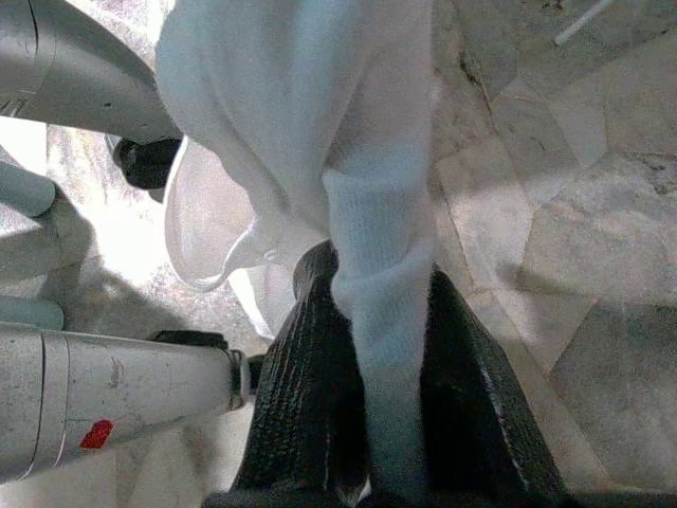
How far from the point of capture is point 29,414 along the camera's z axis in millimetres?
221

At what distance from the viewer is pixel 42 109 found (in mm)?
332

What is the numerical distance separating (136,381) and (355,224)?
0.28 metres

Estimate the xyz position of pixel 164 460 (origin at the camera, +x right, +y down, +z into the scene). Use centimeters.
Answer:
(-29.2, 35.1, 70.8)

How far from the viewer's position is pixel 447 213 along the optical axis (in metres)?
0.79

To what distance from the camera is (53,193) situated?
83.3cm

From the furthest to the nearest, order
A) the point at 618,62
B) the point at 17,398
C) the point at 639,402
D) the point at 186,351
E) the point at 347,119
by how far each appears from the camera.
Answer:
the point at 618,62, the point at 639,402, the point at 186,351, the point at 17,398, the point at 347,119

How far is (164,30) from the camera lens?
7.3 centimetres

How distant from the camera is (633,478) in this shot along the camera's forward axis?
67.2cm

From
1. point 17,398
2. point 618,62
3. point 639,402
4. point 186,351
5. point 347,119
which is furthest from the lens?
point 618,62

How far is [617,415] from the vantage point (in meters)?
0.69

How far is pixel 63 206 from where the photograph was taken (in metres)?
0.82

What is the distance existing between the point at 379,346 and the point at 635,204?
904 millimetres

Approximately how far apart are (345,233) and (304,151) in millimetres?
13

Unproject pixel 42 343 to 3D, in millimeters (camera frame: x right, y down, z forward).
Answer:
(-164, 52, 235)

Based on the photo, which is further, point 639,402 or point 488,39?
point 488,39

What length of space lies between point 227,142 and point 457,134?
82.3 cm

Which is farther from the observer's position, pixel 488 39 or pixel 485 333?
pixel 488 39

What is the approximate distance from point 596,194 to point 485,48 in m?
0.37

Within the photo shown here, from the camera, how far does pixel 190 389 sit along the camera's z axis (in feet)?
1.12

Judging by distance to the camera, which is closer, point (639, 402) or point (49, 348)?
point (49, 348)

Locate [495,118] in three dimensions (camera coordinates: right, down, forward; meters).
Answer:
(0.306, -0.258, 0.842)
